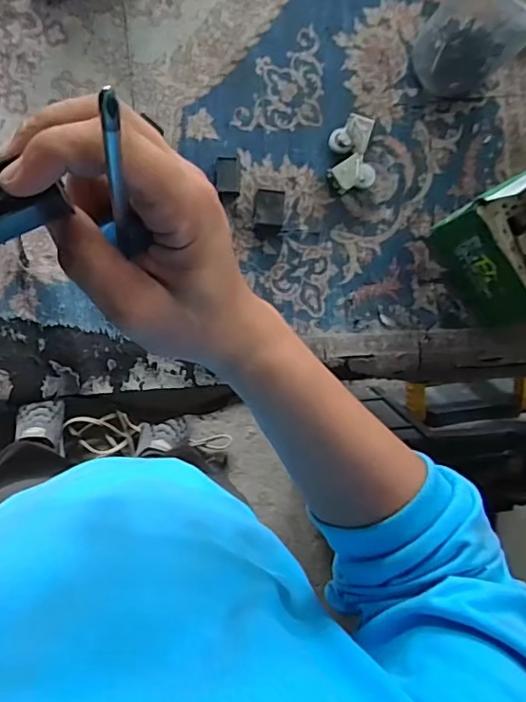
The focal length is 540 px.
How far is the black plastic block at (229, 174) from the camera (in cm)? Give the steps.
Edges: (228, 156), (228, 196)
Actual span ≈ 4.5 cm
Span in the image = 196 − 156 = 40 px
Depth = focal length × actual span ÷ span in the image = 540 × 4.5 ÷ 40 = 60.8 cm
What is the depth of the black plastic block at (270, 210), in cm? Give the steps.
Edges: (268, 189), (268, 237)
Actual span ≈ 5.5 cm
Span in the image = 237 − 189 = 48 px
Depth = focal length × actual span ÷ span in the image = 540 × 5.5 ÷ 48 = 61.9 cm
